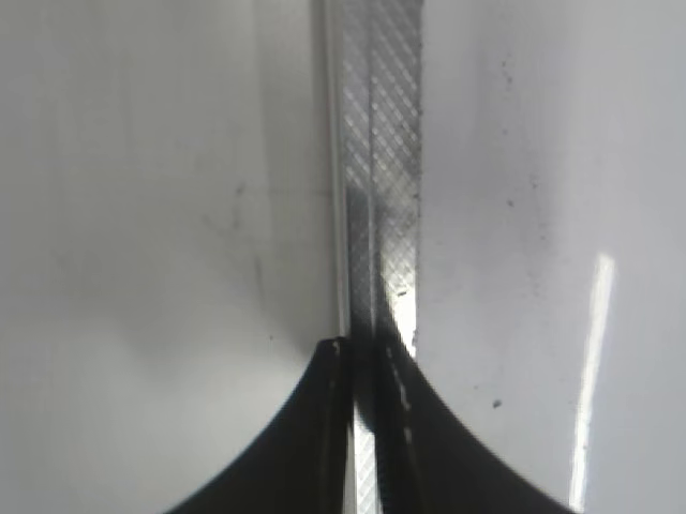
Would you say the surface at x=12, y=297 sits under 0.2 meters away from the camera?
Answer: yes
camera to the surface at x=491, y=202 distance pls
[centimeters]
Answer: 10.9 centimeters
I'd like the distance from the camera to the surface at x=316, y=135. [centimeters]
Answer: 9.9 centimeters
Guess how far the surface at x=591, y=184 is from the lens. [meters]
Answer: 0.112 meters
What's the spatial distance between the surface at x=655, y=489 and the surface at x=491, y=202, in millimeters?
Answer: 116 millimeters
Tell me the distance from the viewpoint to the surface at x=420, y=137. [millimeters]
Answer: 102 millimeters
